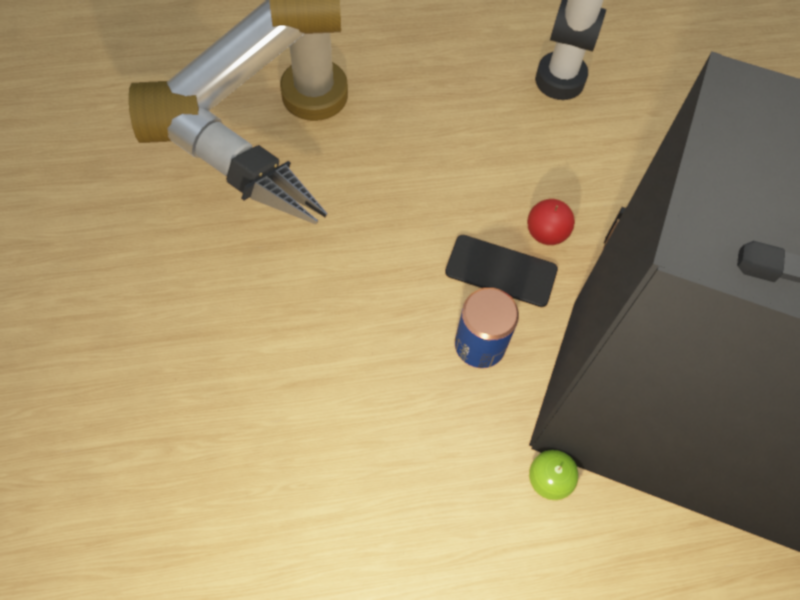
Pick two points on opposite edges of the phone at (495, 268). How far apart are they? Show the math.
True size: about 15.6 cm
Edge pixels: (451, 254), (552, 286)
Size in the image = sqrt((552 - 451)^2 + (286 - 254)^2) = 106 px
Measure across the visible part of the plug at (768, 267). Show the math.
True size: about 2.6 cm
Edge pixels: (766, 279), (774, 246)
Size in the image = sqrt((774 - 766)^2 + (279 - 246)^2) = 34 px
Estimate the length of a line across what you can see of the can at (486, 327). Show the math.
True size: about 7.0 cm
Edge pixels: (459, 321), (512, 334)
Size in the image = sqrt((512 - 459)^2 + (334 - 321)^2) = 55 px
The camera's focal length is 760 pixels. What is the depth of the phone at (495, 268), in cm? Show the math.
Distance from the camera = focal length * true size / size in the image = 760 * 15.6 / 106 = 111.8 cm
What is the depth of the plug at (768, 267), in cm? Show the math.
Distance from the camera = focal length * true size / size in the image = 760 * 2.6 / 34 = 58.1 cm
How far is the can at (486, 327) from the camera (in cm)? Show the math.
Distance from the camera = focal length * true size / size in the image = 760 * 7.0 / 55 = 96.7 cm
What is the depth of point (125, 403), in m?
1.021
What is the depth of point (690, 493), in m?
0.933
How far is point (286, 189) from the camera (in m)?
1.053
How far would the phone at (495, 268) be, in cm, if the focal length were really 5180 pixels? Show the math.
Distance from the camera = focal length * true size / size in the image = 5180 * 15.6 / 106 = 762.3 cm
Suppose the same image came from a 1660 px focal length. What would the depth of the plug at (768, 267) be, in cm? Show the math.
Distance from the camera = focal length * true size / size in the image = 1660 * 2.6 / 34 = 126.9 cm
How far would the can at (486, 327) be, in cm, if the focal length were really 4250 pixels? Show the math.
Distance from the camera = focal length * true size / size in the image = 4250 * 7.0 / 55 = 540.9 cm
